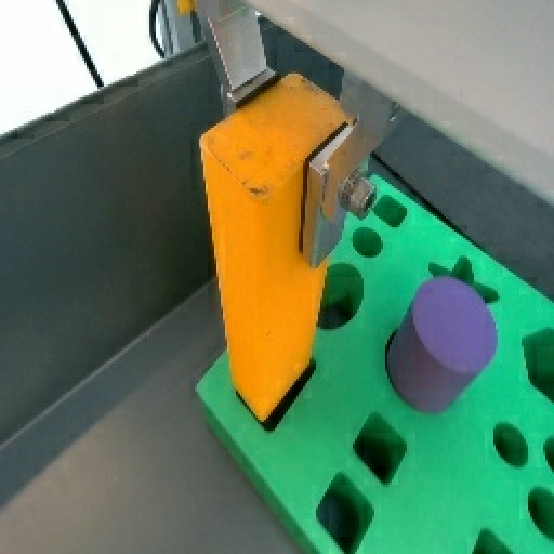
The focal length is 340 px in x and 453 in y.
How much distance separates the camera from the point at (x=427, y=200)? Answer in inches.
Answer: 15.0 inches
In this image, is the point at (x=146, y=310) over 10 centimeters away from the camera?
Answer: yes
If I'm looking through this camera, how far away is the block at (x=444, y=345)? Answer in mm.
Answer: 194 millimeters
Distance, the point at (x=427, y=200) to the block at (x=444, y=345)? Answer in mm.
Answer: 224 millimeters
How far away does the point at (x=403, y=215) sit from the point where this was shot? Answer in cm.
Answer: 31.8 centimeters
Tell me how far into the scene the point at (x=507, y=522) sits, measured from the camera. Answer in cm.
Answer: 19.8 centimeters
